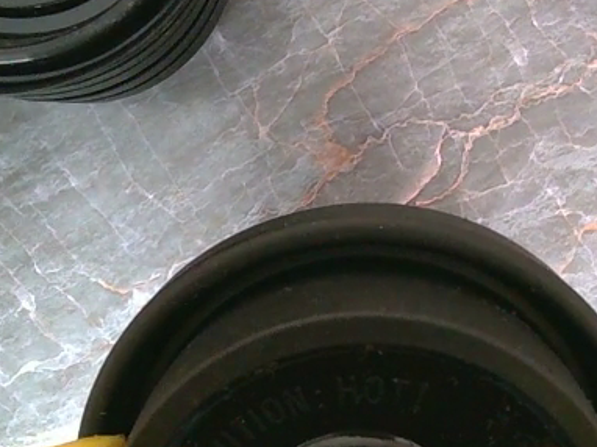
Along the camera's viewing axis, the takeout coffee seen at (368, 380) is 0.074 meters out.
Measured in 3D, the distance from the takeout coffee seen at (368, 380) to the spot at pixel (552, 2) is 0.154 meters.
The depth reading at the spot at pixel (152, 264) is 0.202 meters.
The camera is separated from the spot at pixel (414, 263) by 0.083 meters.
